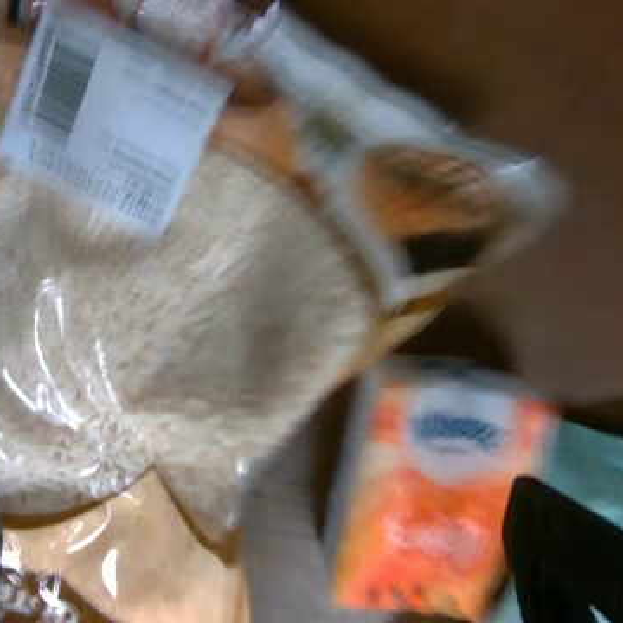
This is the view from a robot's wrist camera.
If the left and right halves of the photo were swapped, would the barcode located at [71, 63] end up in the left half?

no

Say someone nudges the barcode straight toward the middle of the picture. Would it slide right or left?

right

